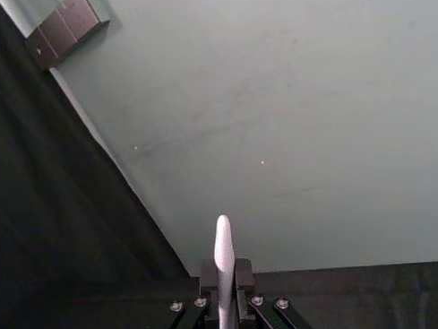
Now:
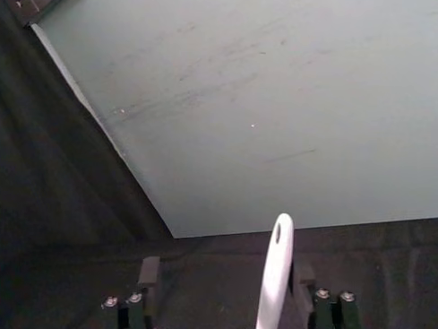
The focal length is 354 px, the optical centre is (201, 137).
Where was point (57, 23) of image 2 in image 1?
[75, 68]
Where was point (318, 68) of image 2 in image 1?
[324, 109]
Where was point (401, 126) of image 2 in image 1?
[406, 163]
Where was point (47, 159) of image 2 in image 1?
[64, 196]
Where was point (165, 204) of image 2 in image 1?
[177, 238]
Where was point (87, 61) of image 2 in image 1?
[102, 102]
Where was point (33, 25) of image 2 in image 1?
[52, 69]
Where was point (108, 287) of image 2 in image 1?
[128, 327]
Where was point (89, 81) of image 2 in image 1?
[103, 120]
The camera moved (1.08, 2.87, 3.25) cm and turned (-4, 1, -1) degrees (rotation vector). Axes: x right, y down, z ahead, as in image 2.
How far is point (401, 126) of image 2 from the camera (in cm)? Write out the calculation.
Match in image 1: (406, 163)
Lens distortion: small
With the camera's turn undone = (406, 163) rotated by (4, -1, 1) degrees = (397, 142)
Parallax in y = 142 − 126 = 16 px
Pixels from centre = 142 − 137 = 5 px
Depth = (focal length × move down − pixels from centre × move ahead) ÷ parallax = (354 × 2.87 − 5 × 3.25) ÷ 16 = (1015.98 − 16.25) ÷ 16 = 999.73 ÷ 16 = 62.5 cm
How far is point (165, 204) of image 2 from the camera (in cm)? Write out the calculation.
Match in image 1: (177, 238)
Lens distortion: small
With the camera's turn undone = (177, 238) rotated by (4, -1, 1) degrees = (170, 211)
Parallax in y = 211 − 204 = 7 px, too small to triangulate
Estimated depth ≈ 102.1 cm
